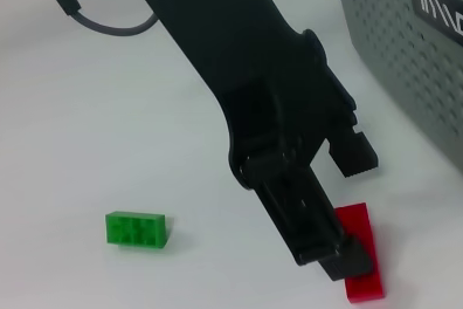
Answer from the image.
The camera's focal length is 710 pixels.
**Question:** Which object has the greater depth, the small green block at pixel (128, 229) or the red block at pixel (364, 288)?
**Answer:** The small green block

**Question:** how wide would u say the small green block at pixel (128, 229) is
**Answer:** 1.6 centimetres

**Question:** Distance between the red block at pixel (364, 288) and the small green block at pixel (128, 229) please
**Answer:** 13.3 centimetres

